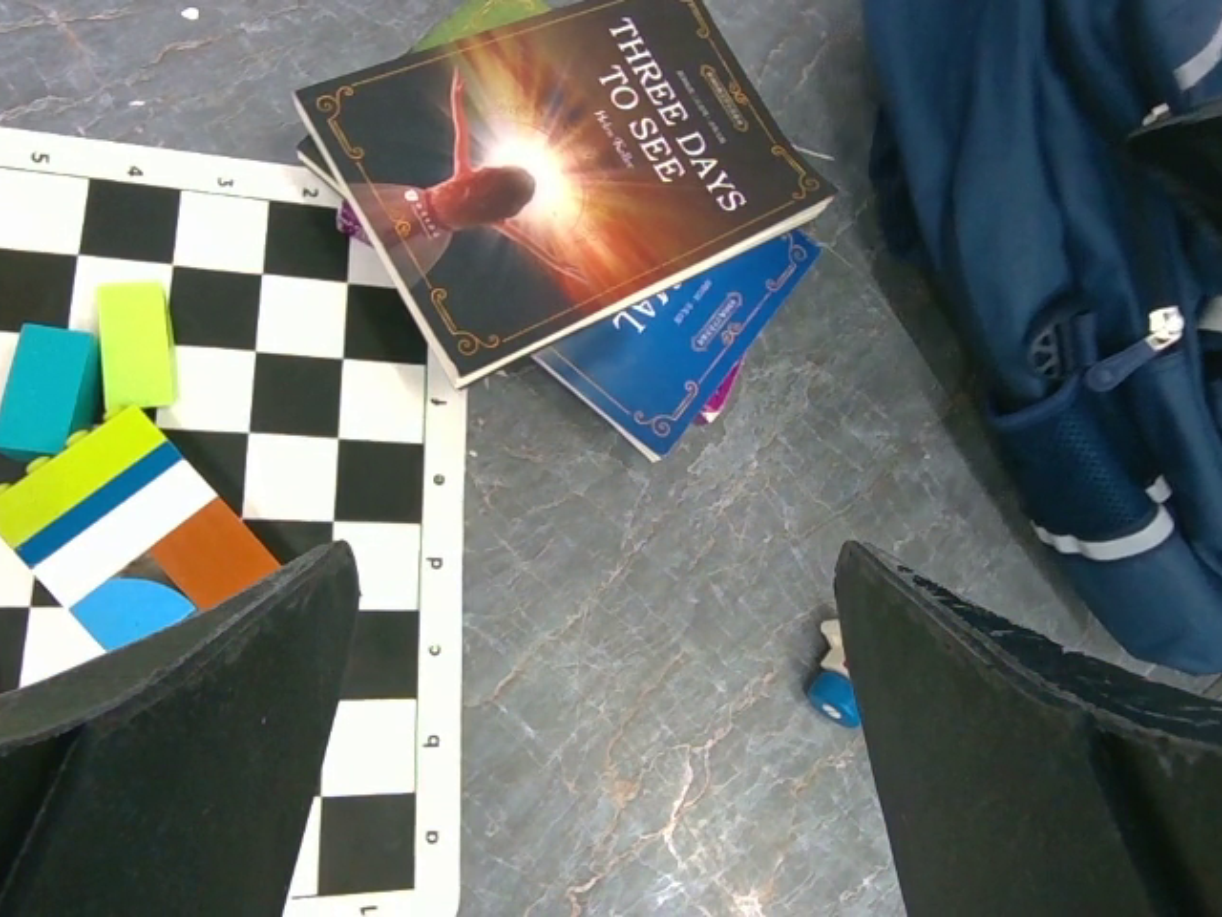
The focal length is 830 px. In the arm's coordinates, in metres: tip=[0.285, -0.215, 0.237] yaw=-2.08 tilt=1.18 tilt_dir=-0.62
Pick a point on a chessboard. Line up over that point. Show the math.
Chessboard: at (316, 415)
Spot straight below the gripper: (464, 645)
Offset right in the image ≈ -0.068 m
Offset up in the image ≈ 0.098 m
Image right, in the arm's axes = (cos(yaw), sin(yaw)) = (cos(-2.08), sin(-2.08)) = (-0.487, -0.873)
Image up, in the arm's axes = (-sin(yaw), cos(yaw)) = (0.873, -0.487)
Move = offset right × image right + offset up × image up = -0.068 × (-0.487, -0.873) + 0.098 × (0.873, -0.487) = (0.119, 0.012) m
New position = tip + move = (0.285, -0.215) + (0.119, 0.012) = (0.404, -0.203) m
Distance to move = √(0.119² + 0.012²) = 0.120 m
Lined up before the move (within 0.02 m)? 0.120 ≥ 0.02, so no
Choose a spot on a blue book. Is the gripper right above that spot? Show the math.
Blue book: at (646, 362)
Spot straight below the gripper: (464, 645)
Offset right in the image ≈ 0.074 m
Offset up in the image ≈ 0.125 m
Image right, in the arm's axes = (cos(yaw), sin(yaw)) = (cos(-2.08), sin(-2.08)) = (-0.487, -0.873)
Image up, in the arm's axes = (-sin(yaw), cos(yaw)) = (0.873, -0.487)
Move = offset right × image right + offset up × image up = 0.074 × (-0.487, -0.873) + 0.125 × (0.873, -0.487) = (0.073, -0.125) m
New position = tip + move = (0.285, -0.215) + (0.073, -0.125) = (0.358, -0.340) m
Distance to move = √(0.073² + (-0.125)²) = 0.145 m
Lined up (within 0.02 m)? 0.145 ≥ 0.02, so no
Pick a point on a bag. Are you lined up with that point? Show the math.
Bag: at (1192, 400)
Spot straight below the gripper: (464, 645)
Offset right in the image ≈ 0.307 m
Offset up in the image ≈ 0.103 m
Image right, in the arm's axes = (cos(yaw), sin(yaw)) = (cos(-2.08), sin(-2.08)) = (-0.487, -0.873)
Image up, in the arm's axes = (-sin(yaw), cos(yaw)) = (0.873, -0.487)
Move = offset right × image right + offset up × image up = 0.307 × (-0.487, -0.873) + 0.103 × (0.873, -0.487) = (-0.060, -0.318) m
New position = tip + move = (0.285, -0.215) + (-0.060, -0.318) = (0.225, -0.533) m
Distance to move = √((-0.060)² + (-0.318)²) = 0.324 m
Lined up (within 0.02 m)? 0.324 ≥ 0.02, so no
